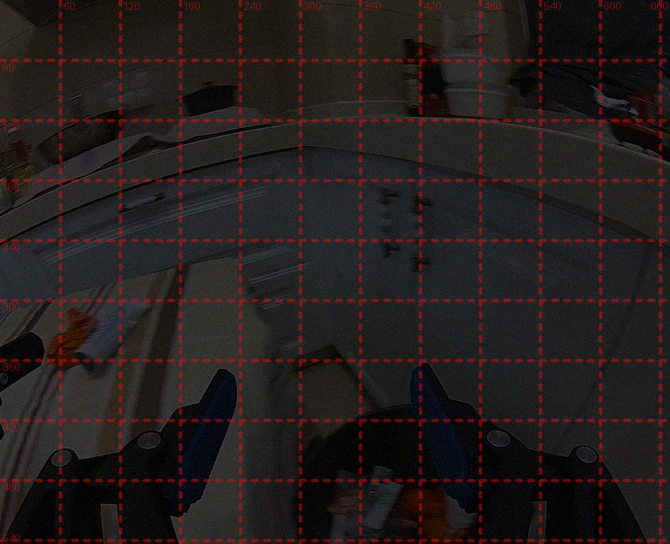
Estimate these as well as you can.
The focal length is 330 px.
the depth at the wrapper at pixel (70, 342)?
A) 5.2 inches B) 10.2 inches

B)

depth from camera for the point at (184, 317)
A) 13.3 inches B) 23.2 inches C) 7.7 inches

A)

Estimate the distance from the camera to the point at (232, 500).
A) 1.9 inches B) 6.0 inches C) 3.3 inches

B)

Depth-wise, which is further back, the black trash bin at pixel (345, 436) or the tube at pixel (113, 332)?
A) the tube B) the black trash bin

B)

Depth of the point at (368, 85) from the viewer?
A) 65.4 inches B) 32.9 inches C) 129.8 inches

B)

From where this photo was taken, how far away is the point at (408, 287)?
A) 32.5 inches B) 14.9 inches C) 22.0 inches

C)

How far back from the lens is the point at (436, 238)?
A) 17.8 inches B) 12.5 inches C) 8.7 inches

A)

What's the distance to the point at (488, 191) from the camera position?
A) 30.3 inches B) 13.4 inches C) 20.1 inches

B)

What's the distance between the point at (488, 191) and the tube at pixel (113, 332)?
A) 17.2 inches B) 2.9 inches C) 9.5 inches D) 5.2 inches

A)

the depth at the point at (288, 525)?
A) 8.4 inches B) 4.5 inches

A)

